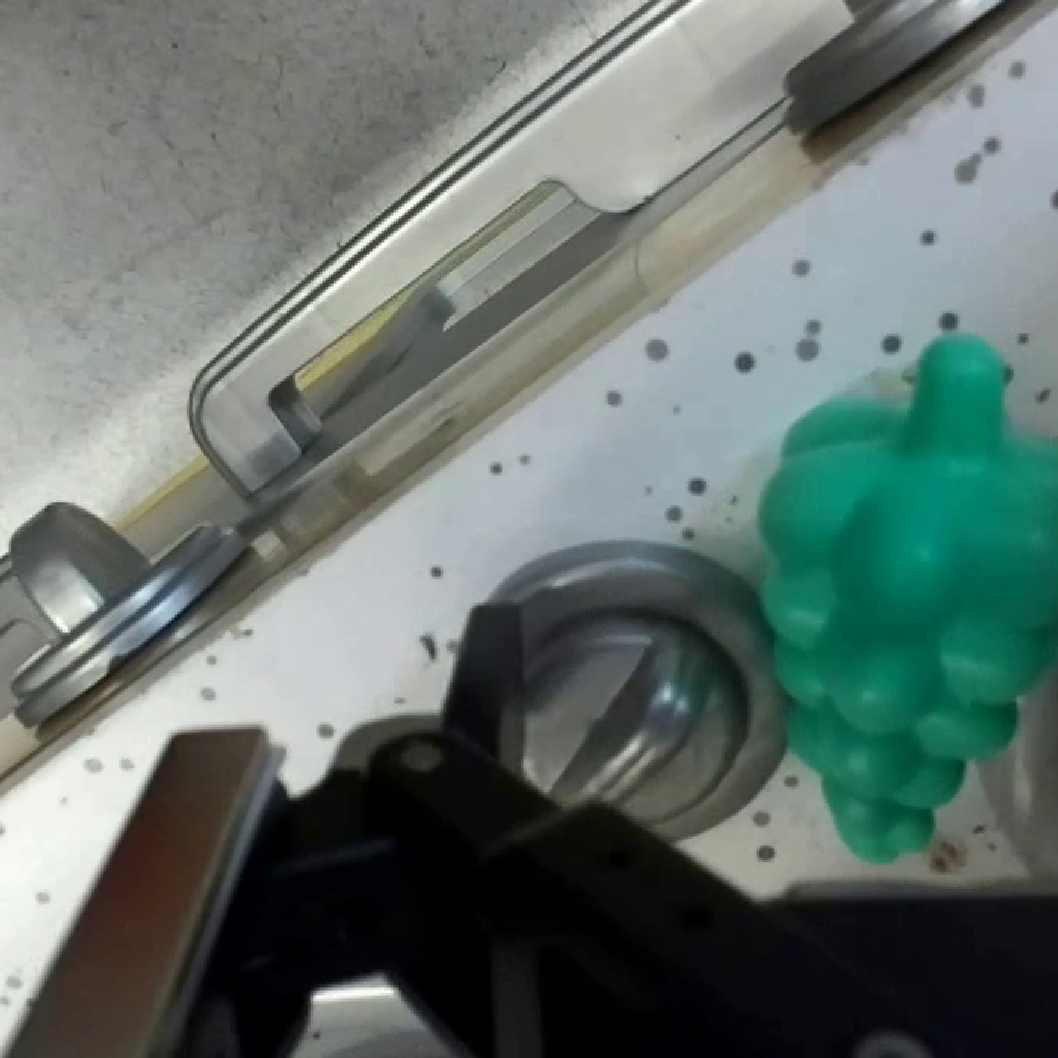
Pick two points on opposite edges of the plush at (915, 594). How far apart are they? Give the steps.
True size ≈ 4.1 cm
Opposite edges: (769, 478), (1033, 688)
Size in the image = √((1033 - 769)² + (688 - 478)²) = 337 px
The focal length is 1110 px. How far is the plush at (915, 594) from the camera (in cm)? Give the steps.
Distance from the camera = focal length × true size / size in the image = 1110 × 4.1 / 337 = 13.5 cm
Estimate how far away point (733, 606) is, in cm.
16.2
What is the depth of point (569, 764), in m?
0.167
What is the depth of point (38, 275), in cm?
72.6
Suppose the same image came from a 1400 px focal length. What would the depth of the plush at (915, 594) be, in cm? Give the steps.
Distance from the camera = focal length × true size / size in the image = 1400 × 4.1 / 337 = 17.0 cm
